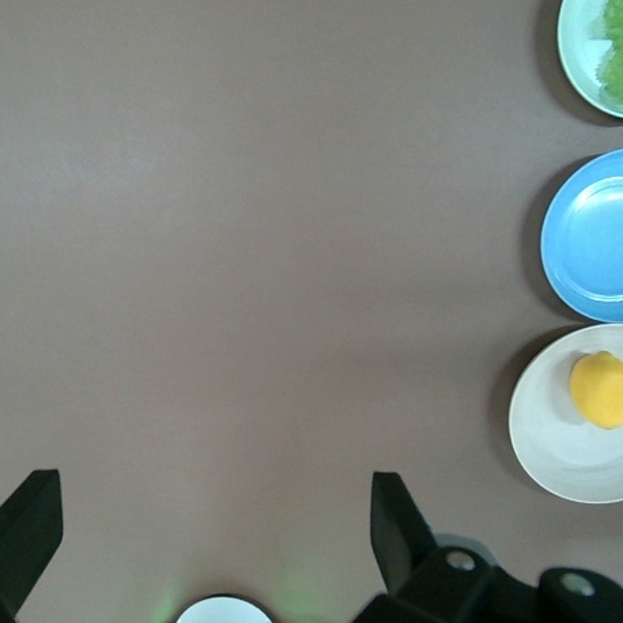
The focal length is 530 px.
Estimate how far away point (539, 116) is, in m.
0.59
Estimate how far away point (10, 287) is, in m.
0.65
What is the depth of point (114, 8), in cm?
58.9
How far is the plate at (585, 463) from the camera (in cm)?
66.2
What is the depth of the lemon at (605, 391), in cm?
55.8
